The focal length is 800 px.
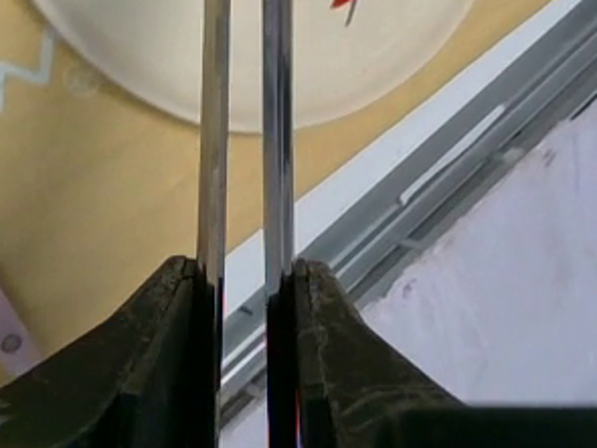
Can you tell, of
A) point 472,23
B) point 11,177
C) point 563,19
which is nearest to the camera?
point 11,177

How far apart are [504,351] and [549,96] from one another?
129 millimetres

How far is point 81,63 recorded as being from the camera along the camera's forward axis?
229 mm

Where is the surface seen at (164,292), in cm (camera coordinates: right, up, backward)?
(-2.1, -1.1, -12.4)

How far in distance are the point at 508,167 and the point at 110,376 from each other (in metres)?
0.305

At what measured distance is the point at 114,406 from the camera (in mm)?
83

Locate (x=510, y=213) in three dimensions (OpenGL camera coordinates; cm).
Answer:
(10.0, 0.5, -37.7)

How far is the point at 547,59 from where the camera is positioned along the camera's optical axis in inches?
14.67

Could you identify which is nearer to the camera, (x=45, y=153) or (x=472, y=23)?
(x=45, y=153)

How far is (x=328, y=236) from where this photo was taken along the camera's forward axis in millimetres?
316

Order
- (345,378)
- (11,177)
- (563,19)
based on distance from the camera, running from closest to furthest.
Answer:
(345,378) → (11,177) → (563,19)

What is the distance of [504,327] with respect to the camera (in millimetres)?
400

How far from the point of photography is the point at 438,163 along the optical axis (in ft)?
1.135

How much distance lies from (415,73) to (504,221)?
100 mm

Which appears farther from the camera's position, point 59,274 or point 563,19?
point 563,19

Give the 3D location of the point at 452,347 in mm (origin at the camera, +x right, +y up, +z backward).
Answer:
(72, -58, -378)

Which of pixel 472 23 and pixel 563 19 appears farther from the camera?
pixel 563 19

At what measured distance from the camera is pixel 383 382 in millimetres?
89

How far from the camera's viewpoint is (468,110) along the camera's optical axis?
1.143ft

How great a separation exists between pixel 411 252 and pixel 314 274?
0.716 feet

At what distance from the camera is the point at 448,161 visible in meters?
0.350

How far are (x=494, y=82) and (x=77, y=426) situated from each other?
310 millimetres

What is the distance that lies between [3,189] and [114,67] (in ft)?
0.156
